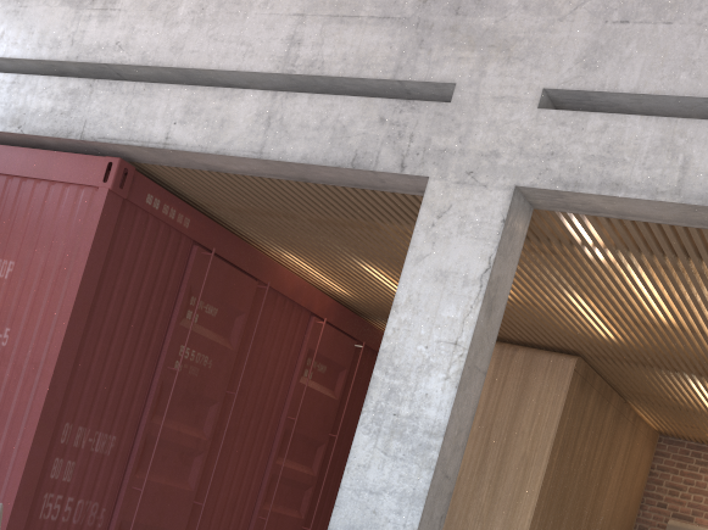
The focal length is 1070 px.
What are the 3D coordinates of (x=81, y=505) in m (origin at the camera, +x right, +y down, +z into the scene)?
(-1.99, 1.73, 7.59)

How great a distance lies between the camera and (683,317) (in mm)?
7545

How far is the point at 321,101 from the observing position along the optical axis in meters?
6.76

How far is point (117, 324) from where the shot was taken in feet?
25.4

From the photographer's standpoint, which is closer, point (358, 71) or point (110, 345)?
point (358, 71)

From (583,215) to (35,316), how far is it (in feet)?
12.4

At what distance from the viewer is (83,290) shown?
738 cm

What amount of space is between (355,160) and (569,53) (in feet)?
4.38

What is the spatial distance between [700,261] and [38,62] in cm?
488

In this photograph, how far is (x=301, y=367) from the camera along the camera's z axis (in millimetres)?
9850

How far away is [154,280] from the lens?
8027 millimetres

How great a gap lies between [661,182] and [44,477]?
4.47 meters

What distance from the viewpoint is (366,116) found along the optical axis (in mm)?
6573

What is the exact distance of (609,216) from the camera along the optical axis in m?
6.00

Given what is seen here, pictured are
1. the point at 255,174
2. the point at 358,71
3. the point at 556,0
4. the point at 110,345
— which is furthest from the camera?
the point at 110,345

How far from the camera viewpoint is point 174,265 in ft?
27.0

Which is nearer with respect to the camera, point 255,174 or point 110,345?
point 255,174

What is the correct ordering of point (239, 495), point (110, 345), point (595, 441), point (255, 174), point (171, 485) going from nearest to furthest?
point (255, 174), point (110, 345), point (171, 485), point (239, 495), point (595, 441)

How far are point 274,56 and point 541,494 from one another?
4621 mm

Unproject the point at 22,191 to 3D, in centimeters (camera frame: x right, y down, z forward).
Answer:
(-239, -51, 790)

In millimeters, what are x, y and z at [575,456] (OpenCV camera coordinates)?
(2121, 1809, 10075)

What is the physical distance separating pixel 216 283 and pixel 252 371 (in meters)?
1.03

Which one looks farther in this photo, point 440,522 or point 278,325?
point 278,325
